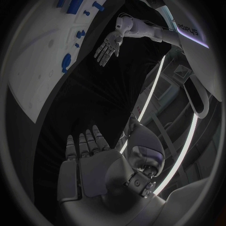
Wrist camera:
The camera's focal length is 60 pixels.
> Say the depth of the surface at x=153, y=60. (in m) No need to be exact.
1.09
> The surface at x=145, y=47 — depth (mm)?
919
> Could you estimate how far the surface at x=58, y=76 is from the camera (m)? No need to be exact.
0.22
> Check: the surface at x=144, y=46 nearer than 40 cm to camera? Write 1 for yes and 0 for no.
0
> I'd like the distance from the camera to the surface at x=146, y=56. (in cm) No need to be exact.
103
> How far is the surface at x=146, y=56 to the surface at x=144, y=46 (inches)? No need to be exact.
8
